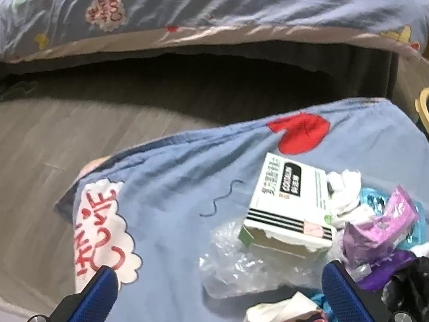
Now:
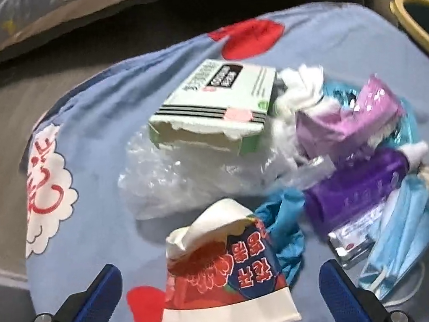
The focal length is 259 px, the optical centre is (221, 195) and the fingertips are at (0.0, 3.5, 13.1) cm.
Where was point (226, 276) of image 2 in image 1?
out of view
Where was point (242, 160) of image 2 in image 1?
[312, 265]
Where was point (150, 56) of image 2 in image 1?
[213, 134]
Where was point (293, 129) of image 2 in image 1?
[341, 235]
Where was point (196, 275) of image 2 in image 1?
out of view
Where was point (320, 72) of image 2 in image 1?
[358, 177]
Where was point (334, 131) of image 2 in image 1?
[371, 240]
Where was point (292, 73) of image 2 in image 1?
[337, 177]
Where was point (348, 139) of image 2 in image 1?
[379, 246]
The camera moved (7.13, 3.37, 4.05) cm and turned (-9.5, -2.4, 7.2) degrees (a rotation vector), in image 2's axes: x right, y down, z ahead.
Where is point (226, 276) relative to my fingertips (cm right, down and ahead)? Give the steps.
In image 1: out of view, so can't triangulate
Estimated depth ≈ 14.2 cm
Right of the camera ≈ 0.3 cm
Down from the camera ≈ 4.6 cm
From the fingertips = (right, down, depth) - fingertips = (0.3, 4.6, 14.2) - (0.0, 3.5, 13.1) = (0.3, 1.1, 1.1) cm
If I closed now, would that point be between the fingertips? maybe
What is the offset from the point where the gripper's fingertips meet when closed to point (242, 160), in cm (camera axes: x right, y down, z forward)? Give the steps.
In image 1: (312, 265)
Lens distortion: too large to triangulate
Estimated depth ≈ 15.1 cm
Right of the camera = (x - centre x) * depth / focal length = (242 - 221) * 15.1 / 259 = 1.2 cm
Down from the camera = (y - centre y) * depth / focal length = (160 - 195) * 15.1 / 259 = -2.0 cm
From the fingertips = (right, down, depth) - fingertips = (1.2, -2.0, 15.1) - (0.0, 3.5, 13.1) = (1.2, -5.5, 2.0) cm
If I closed now, would that point be between the fingertips? no
